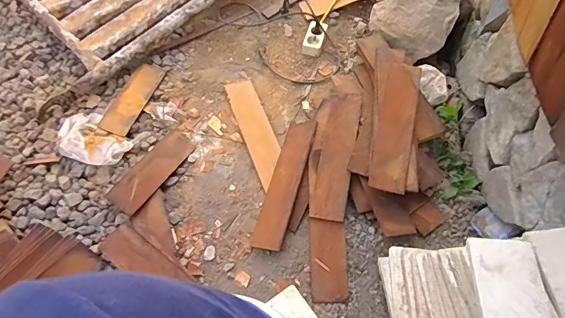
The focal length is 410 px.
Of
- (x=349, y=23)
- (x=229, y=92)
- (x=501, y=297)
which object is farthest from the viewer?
(x=349, y=23)

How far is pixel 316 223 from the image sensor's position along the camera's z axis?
944 mm

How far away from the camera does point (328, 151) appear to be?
1009 mm

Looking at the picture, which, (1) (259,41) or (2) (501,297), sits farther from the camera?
(1) (259,41)

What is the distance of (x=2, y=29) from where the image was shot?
119.9cm

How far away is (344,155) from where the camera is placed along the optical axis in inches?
38.99

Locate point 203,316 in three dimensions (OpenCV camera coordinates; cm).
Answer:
(-4.2, 8.3, 22.2)

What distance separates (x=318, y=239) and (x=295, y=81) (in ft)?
1.579

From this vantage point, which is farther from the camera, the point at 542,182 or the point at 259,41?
the point at 259,41

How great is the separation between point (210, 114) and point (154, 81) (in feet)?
0.627

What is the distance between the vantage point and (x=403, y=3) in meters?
1.237

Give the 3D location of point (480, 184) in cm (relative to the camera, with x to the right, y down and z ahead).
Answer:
(48.1, 6.2, 102.1)

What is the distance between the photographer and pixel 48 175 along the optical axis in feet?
3.260

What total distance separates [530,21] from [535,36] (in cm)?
4.2

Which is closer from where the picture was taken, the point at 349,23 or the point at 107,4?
the point at 107,4

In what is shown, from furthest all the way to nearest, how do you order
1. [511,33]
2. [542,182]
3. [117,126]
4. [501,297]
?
[117,126]
[511,33]
[542,182]
[501,297]

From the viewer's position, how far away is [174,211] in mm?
979

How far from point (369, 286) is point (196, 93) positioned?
673 millimetres

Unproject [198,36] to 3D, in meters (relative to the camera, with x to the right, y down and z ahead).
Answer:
(-0.259, -0.381, 1.262)

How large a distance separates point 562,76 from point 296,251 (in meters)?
0.608

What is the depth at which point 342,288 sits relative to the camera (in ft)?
2.894

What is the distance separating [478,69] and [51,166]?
3.656 ft

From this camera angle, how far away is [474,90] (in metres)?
1.118
